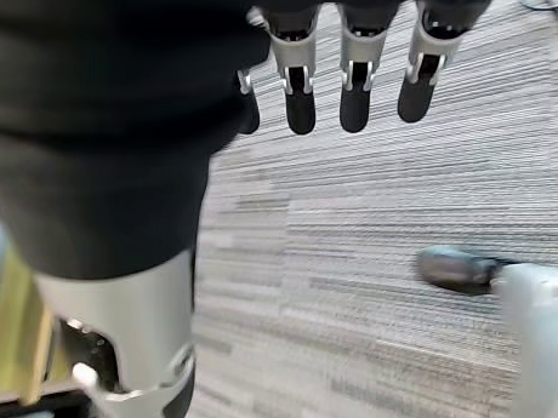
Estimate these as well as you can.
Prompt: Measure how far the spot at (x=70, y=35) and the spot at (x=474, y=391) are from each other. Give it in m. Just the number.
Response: 0.646

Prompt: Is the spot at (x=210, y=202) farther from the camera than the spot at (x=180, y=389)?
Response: yes

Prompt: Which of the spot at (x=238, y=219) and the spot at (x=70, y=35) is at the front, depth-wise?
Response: spot at (x=70, y=35)

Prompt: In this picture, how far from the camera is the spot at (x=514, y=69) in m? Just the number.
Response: 0.575

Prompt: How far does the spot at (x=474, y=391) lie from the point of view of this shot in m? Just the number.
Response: 0.539

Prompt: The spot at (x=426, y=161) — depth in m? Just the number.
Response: 0.643

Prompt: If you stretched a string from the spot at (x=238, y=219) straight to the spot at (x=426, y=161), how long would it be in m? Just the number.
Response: 0.460

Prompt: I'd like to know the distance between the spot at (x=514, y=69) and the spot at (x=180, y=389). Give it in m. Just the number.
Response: 0.669

